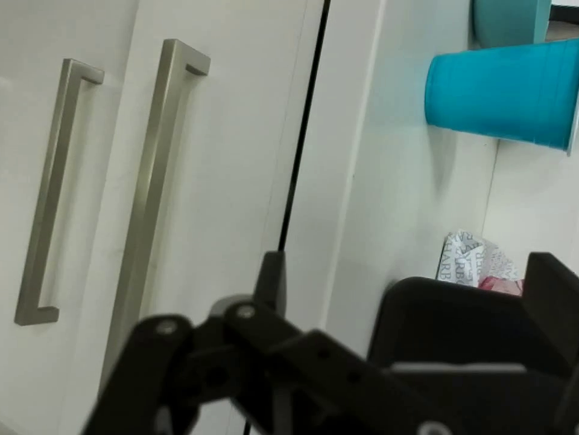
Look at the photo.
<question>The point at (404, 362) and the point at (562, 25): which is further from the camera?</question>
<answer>the point at (562, 25)</answer>
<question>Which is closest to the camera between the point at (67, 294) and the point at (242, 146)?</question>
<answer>the point at (242, 146)</answer>
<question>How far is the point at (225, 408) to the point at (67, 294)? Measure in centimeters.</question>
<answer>approximately 23.4 centimeters</answer>
